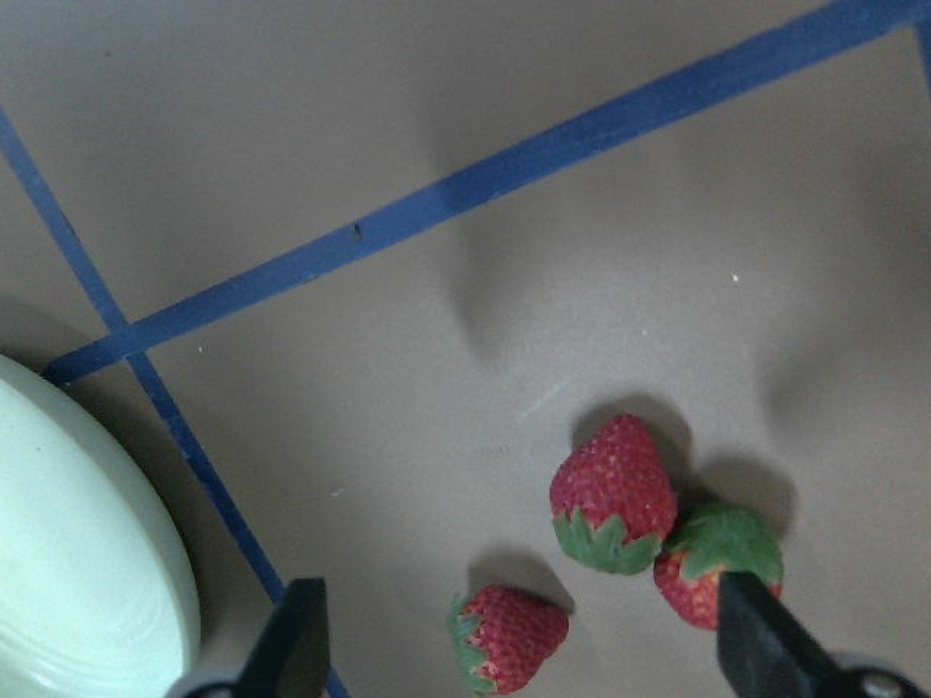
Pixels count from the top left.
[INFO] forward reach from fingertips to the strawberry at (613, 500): 0.006 meters.
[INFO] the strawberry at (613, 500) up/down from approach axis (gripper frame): Up: 0.021 meters.
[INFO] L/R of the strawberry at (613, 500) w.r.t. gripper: Right.
